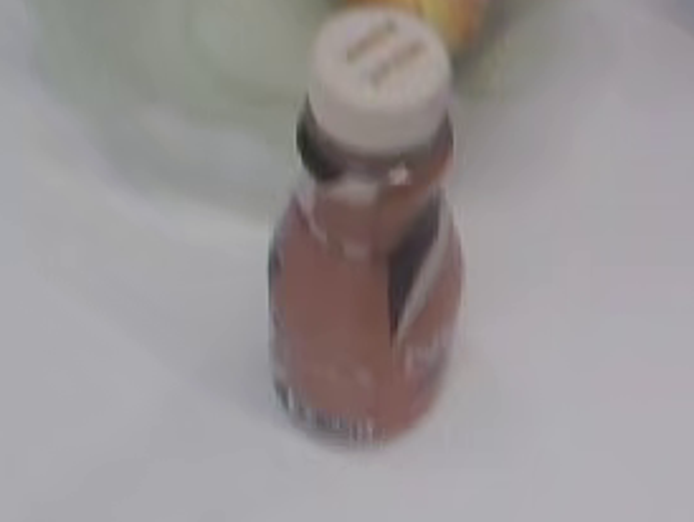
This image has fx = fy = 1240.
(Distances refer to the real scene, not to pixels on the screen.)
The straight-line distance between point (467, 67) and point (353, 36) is 7.8 inches.
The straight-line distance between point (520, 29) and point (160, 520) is 8.5 inches.
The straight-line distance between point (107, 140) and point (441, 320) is 6.8 inches.
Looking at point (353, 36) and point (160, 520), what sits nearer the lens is point (353, 36).
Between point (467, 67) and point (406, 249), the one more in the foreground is point (406, 249).
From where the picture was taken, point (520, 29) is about 18.1 inches away.
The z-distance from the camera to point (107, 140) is 18.8 inches.
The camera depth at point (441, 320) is 14.3 inches.
